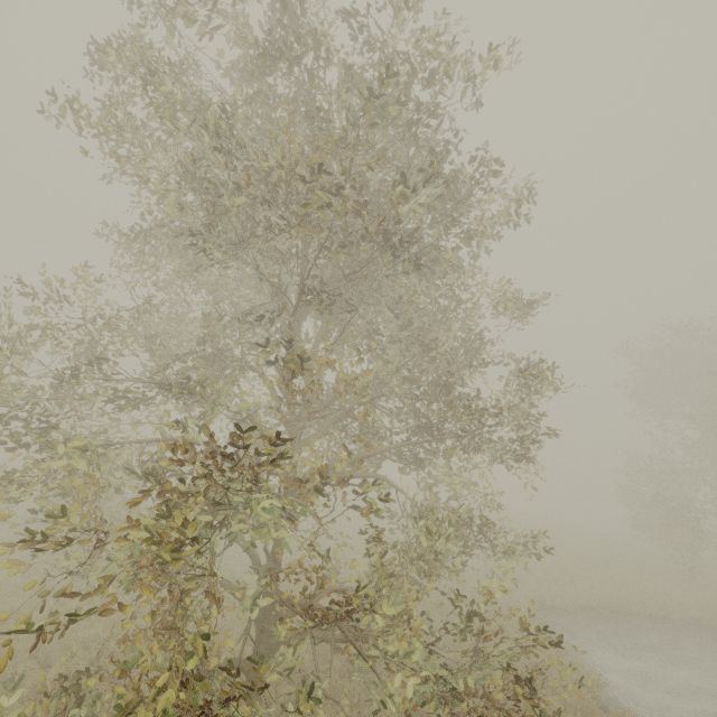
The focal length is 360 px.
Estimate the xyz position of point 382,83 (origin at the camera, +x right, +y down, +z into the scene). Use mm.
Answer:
(277, -3165, 4125)

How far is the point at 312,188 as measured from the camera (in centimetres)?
454

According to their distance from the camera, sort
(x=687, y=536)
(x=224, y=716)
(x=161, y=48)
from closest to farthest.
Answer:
1. (x=224, y=716)
2. (x=161, y=48)
3. (x=687, y=536)

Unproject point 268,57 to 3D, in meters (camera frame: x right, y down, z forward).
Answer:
(-1.45, -4.84, 5.77)

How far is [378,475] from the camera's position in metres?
8.85

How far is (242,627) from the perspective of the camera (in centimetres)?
1133

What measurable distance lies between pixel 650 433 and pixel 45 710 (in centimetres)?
3412

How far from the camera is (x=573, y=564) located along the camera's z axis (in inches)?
875

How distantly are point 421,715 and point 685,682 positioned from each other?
10405 millimetres

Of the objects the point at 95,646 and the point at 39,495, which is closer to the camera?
the point at 39,495

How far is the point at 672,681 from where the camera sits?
12.4 meters

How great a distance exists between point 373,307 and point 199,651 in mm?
6555

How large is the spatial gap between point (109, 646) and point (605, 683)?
14468mm

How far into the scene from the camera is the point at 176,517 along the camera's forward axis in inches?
129

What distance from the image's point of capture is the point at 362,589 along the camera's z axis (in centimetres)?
465

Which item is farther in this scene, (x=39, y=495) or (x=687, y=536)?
(x=687, y=536)

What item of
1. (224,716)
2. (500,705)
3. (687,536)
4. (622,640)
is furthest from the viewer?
(687,536)

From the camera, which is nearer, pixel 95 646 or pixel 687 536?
pixel 95 646

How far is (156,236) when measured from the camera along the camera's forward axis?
7.20 m

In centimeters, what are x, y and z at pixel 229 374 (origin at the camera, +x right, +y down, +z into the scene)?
(-309, 39, 856)

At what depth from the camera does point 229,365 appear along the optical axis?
8.41m

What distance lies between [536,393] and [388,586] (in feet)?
16.9
